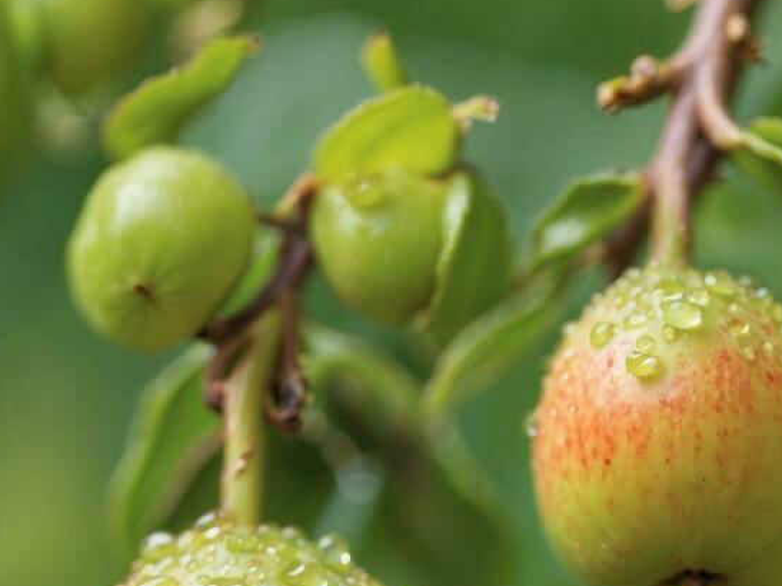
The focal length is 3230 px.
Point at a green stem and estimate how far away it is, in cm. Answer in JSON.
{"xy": [248, 422], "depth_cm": 26.9}
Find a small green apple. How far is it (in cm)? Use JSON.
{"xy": [694, 449], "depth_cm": 24.7}
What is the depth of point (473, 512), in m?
0.320
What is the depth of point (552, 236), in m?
0.271
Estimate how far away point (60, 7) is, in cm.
31.5
